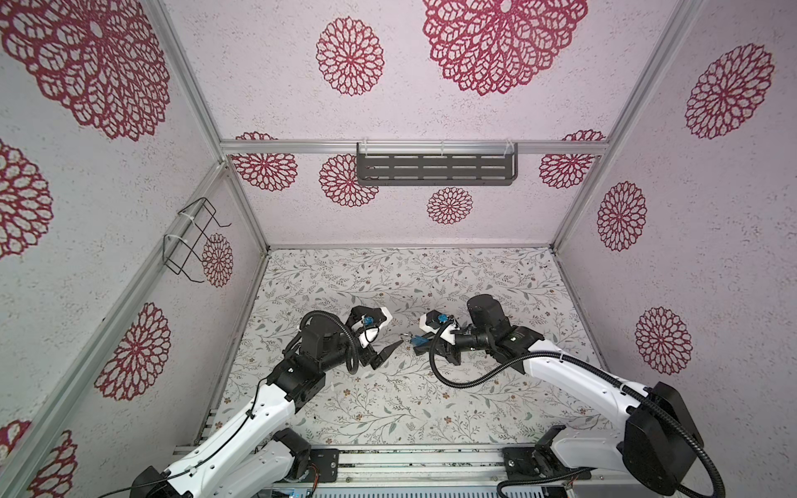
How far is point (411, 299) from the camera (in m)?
1.08
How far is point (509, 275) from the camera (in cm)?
115.4
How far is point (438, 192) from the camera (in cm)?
110.1
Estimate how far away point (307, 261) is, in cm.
119.2
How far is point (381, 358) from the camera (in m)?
0.66
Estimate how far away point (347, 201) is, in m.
1.11
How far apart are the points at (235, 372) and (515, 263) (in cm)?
102.6
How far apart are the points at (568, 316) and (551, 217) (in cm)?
39.1
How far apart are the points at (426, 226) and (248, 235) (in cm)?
68.5
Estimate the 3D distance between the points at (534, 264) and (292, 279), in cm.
91.8
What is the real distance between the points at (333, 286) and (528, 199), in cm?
77.5
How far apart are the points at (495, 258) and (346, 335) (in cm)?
85.0
